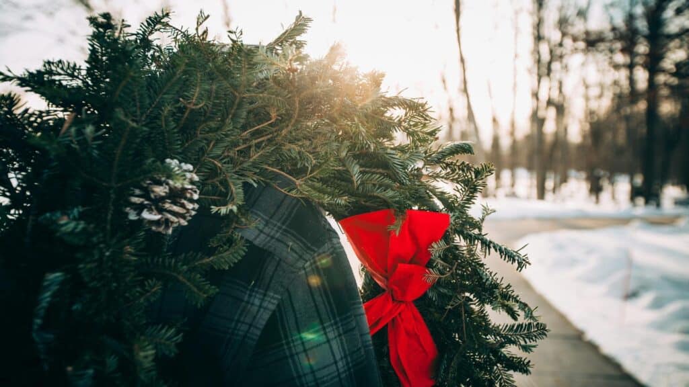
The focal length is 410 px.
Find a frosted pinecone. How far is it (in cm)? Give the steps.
Location: (165, 199)
Endpoints: (132, 220), (196, 175)
Apparent size = sqrt((196 - 132)^2 + (220 - 175)^2) = 78 px
Physical size ≈ 6.8 cm
Depth = focal length * physical size / apparent size = 410 * 6.8 / 78 = 35.7 cm
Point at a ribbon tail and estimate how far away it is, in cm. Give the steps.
Location: (412, 349)
Endpoints: (405, 305), (419, 386)
Apparent size = sqrt((419 - 405)^2 + (386 - 305)^2) = 82 px
Physical size ≈ 10.6 cm
Depth = focal length * physical size / apparent size = 410 * 10.6 / 82 = 53.0 cm
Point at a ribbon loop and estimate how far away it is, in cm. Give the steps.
Location: (408, 282)
Endpoints: (391, 293), (426, 271)
Apparent size = sqrt((426 - 391)^2 + (293 - 271)^2) = 41 px
Physical size ≈ 5.2 cm
Depth = focal length * physical size / apparent size = 410 * 5.2 / 41 = 52.0 cm
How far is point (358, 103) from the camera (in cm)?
48.3
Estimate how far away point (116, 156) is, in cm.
33.8
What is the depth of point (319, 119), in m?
0.486
